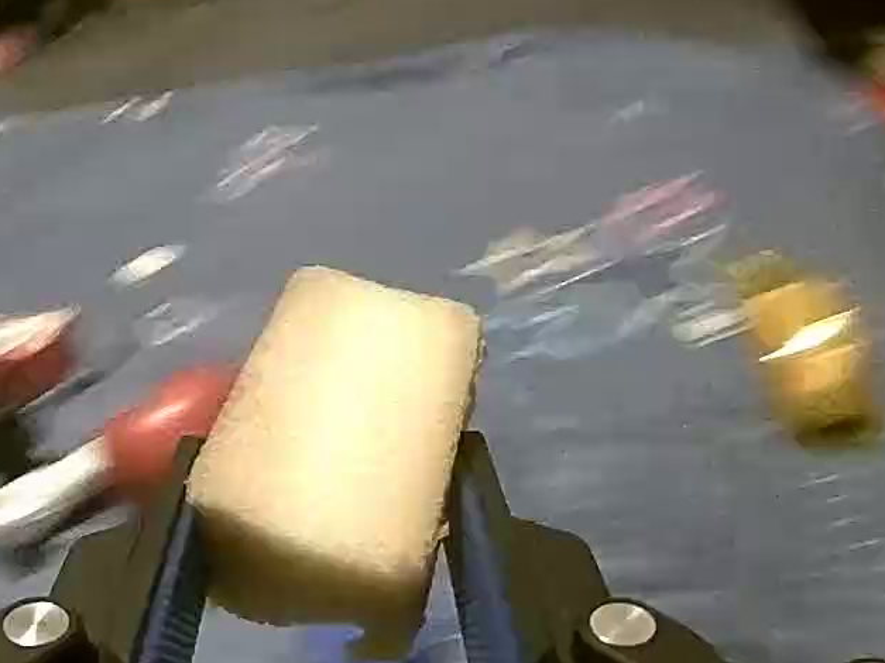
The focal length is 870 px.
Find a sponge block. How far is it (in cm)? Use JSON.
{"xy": [318, 483], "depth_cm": 10.9}
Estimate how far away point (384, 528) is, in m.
0.105
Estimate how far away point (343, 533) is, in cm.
10.4
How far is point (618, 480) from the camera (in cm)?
31.8
